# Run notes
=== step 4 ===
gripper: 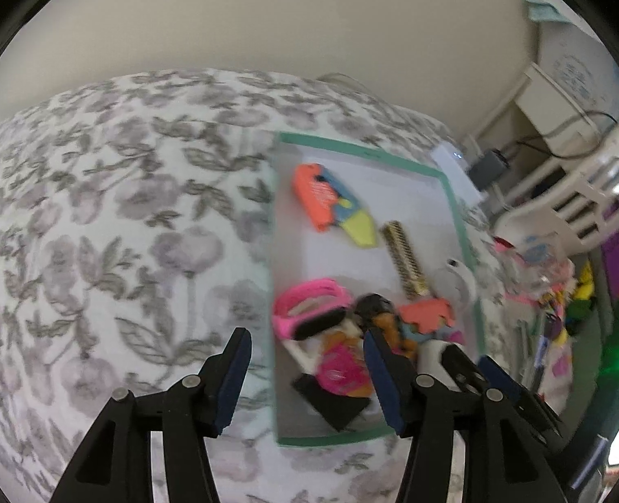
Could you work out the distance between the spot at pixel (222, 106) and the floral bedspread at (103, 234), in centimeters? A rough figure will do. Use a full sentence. Going straight from the spot at pixel (222, 106) to the floral bedspread at (103, 234) covers 23 centimetres.
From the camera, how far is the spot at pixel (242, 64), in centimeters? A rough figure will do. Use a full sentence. From where the picture was taken, the spot at pixel (242, 64) is about 35 centimetres away.
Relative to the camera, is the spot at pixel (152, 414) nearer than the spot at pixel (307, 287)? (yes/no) yes
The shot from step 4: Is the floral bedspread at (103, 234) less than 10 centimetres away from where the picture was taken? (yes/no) no
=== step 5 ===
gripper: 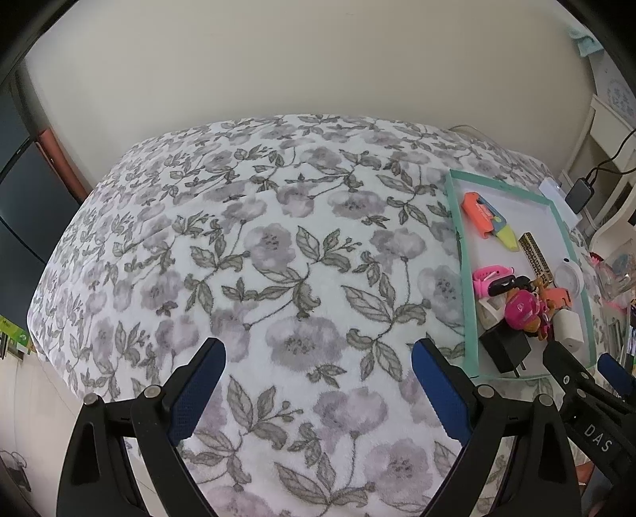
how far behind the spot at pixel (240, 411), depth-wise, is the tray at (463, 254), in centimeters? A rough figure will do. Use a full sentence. Along the viewing axis, the tray at (463, 254) lies beyond the spot at pixel (240, 411) by 4 centimetres.
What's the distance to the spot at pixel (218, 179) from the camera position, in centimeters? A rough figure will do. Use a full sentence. In this image, the depth of the spot at pixel (218, 179) is roughly 39 centimetres.
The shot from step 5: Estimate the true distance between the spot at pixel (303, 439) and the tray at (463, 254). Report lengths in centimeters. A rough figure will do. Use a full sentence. The tray at (463, 254) lies at a distance from the spot at pixel (303, 439) of about 26 centimetres.
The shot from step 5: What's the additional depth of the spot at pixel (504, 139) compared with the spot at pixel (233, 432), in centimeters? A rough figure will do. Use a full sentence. From the camera, the spot at pixel (504, 139) is more distant than the spot at pixel (233, 432) by 21 centimetres.
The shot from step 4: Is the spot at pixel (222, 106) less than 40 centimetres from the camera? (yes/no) yes
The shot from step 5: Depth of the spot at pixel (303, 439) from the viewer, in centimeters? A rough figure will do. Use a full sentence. In camera coordinates, the spot at pixel (303, 439) has a depth of 19 centimetres.
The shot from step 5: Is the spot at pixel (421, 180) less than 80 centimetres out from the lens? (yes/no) yes
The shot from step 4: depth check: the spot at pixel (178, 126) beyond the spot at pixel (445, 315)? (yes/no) yes
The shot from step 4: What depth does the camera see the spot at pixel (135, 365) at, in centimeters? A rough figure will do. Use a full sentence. The z-distance from the camera to the spot at pixel (135, 365) is 16 centimetres.
